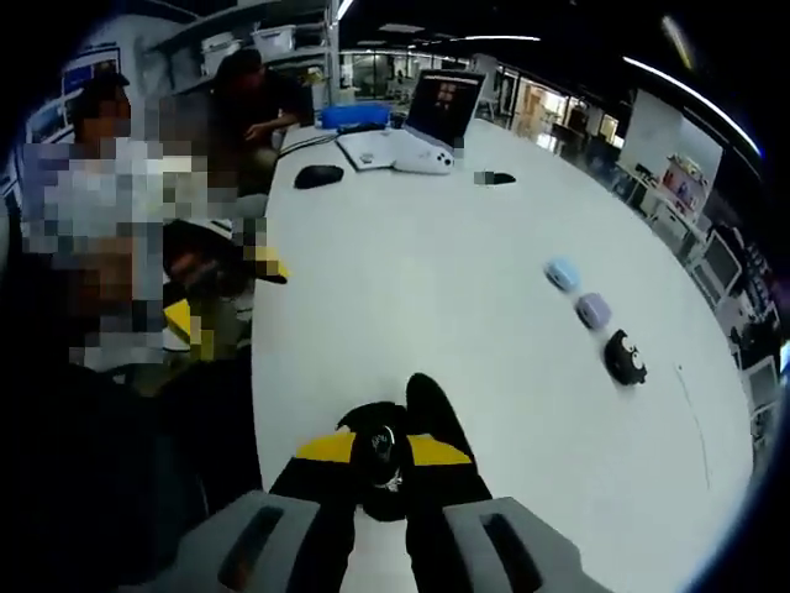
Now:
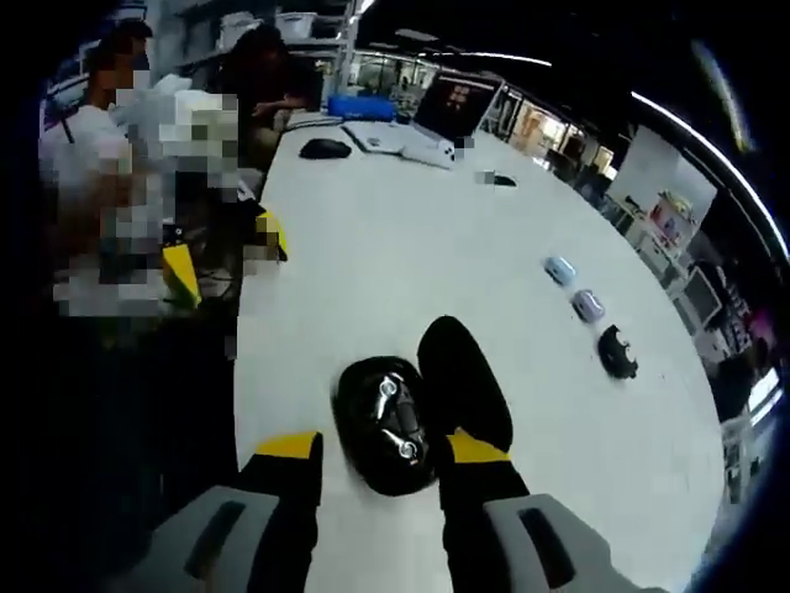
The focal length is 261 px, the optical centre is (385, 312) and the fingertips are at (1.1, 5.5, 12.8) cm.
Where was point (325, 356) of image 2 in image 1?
[331, 390]
